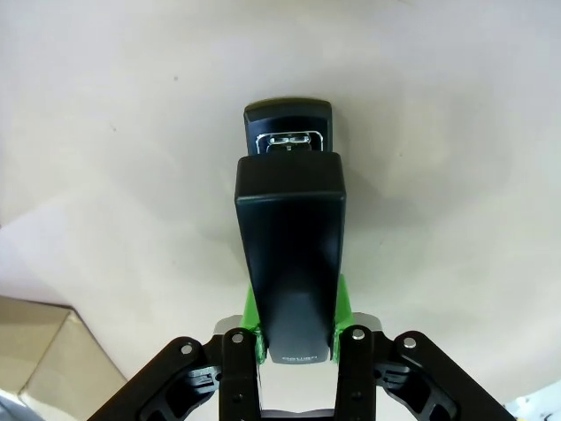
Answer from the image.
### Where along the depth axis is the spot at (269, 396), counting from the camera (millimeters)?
~236 millimeters

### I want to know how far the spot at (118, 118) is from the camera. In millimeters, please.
~126 millimeters

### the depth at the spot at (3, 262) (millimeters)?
~181 millimeters

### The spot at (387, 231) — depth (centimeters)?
~14.8 centimeters

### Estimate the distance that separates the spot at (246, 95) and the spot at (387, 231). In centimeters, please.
~8.8 centimeters

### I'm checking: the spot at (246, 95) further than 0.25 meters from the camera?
No

